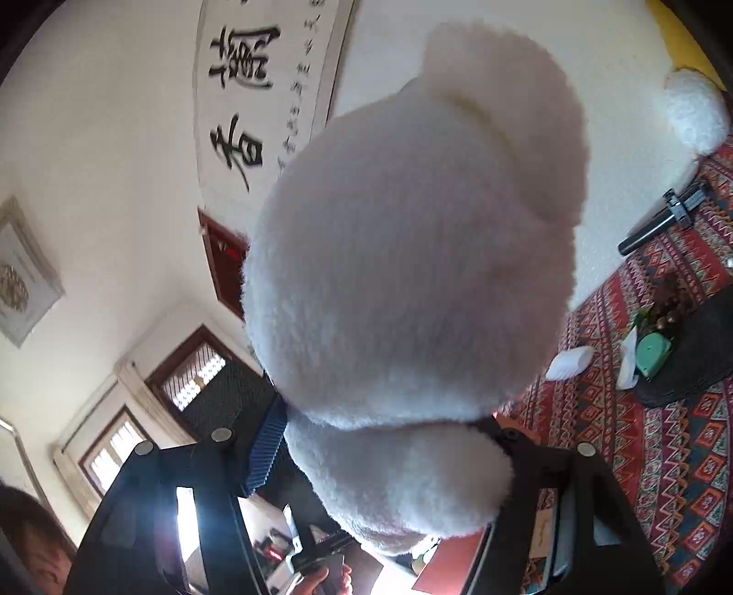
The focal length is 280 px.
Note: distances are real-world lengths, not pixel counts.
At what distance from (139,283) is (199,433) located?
4.780 ft

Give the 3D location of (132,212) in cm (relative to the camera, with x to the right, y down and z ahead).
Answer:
(-146.4, -57.9, 128.5)

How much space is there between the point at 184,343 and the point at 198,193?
188.0 cm

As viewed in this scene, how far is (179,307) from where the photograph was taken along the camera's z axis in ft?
8.42

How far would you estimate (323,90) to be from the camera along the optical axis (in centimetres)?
61.6

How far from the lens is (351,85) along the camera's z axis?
57.6 cm

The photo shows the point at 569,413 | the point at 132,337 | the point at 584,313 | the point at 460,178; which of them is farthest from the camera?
the point at 132,337

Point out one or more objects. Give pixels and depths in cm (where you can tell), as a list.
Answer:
- white roll [571, 362]: 40.7 cm
- green tape measure [655, 355]
- patterned red cloth [642, 435]
- white plush toy [412, 256]
- black mat [701, 348]

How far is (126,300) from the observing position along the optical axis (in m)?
1.75

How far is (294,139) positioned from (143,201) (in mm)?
1291

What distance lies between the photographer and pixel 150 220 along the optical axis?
4.867ft

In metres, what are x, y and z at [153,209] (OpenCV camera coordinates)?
(-1.386, -0.620, 1.428)

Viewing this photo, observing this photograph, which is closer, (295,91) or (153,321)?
(295,91)

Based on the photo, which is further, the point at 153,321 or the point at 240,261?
the point at 153,321

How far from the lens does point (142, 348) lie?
2280 mm

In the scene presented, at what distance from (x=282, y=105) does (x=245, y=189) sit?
439 mm

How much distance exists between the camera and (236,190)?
1077mm

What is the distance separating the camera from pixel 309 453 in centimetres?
8.5
